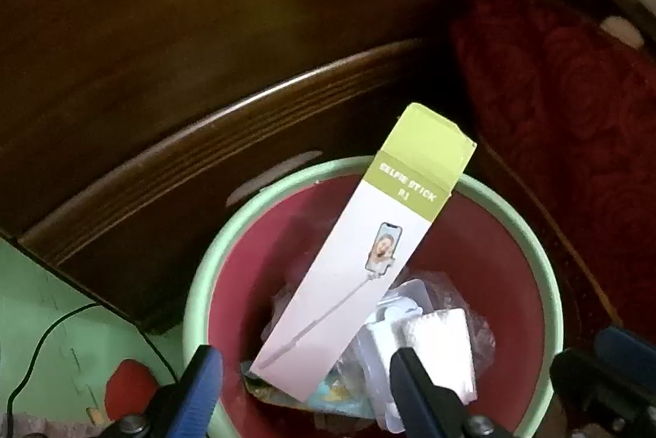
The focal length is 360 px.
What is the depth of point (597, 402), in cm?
8.1
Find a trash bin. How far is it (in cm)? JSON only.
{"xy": [550, 282], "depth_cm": 20.8}
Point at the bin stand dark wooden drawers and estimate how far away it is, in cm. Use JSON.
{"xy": [143, 54], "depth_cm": 14.0}
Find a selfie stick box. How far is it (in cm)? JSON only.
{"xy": [365, 259], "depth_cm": 22.4}
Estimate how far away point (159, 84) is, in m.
0.162
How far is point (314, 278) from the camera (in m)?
0.232
